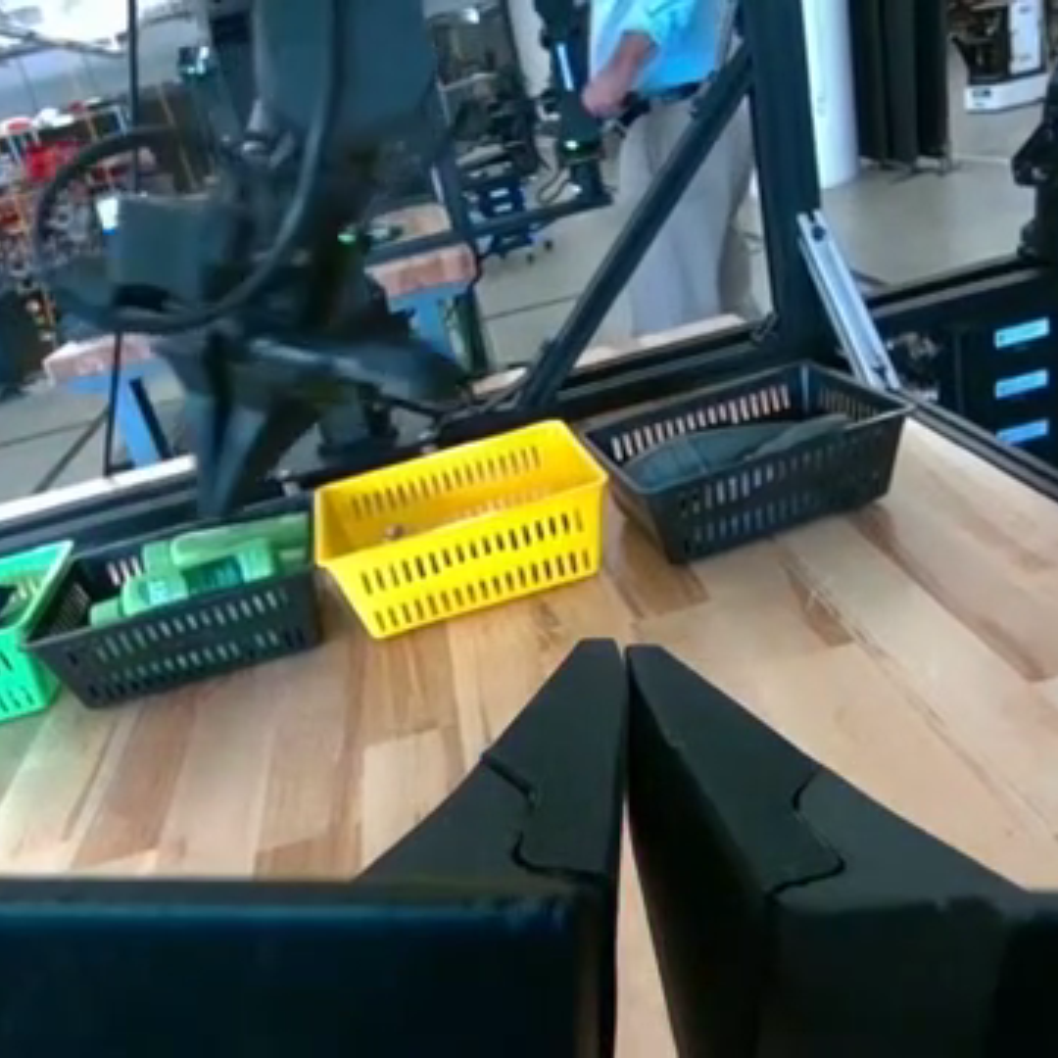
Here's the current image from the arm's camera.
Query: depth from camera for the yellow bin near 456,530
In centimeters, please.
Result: 48.1
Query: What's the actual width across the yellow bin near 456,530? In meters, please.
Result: 0.143
